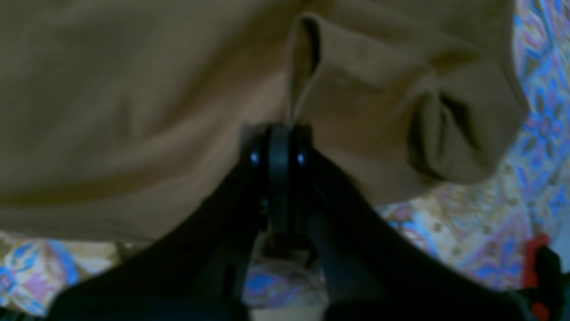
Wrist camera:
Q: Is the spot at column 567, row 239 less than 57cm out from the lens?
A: Yes
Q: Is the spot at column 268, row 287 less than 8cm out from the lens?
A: No
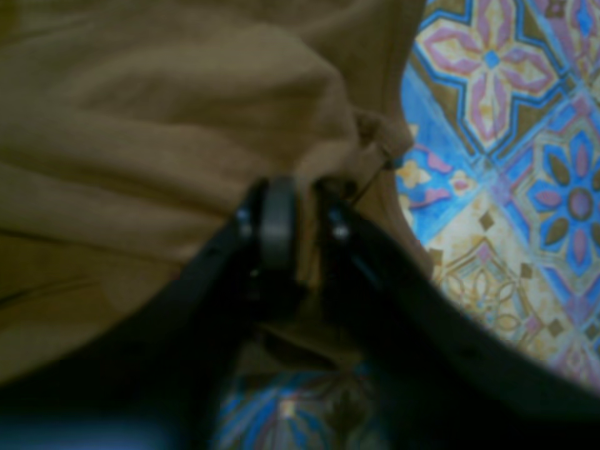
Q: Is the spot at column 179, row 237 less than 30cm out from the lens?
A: Yes
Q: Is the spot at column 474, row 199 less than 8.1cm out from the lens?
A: No
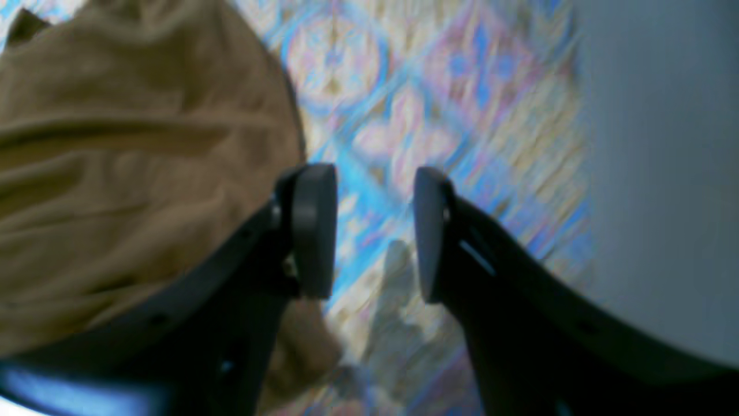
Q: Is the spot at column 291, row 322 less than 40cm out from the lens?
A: Yes
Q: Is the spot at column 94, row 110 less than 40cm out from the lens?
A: Yes
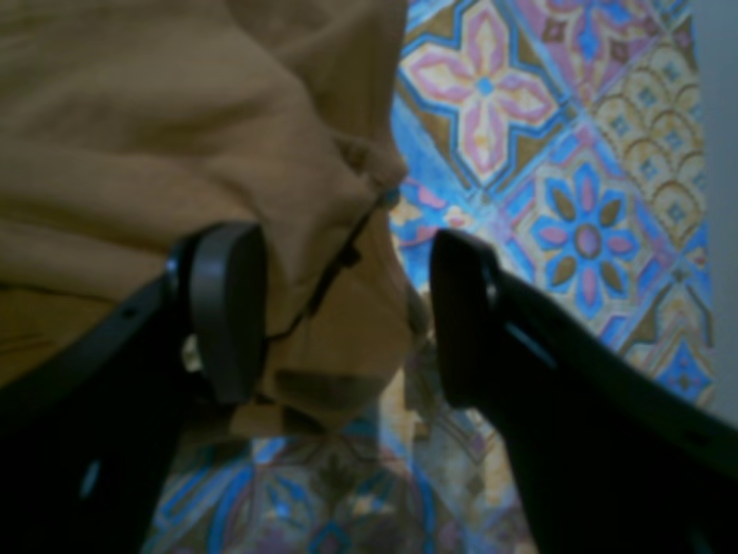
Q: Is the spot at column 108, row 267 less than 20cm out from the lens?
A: Yes
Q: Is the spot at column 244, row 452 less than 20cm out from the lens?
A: Yes
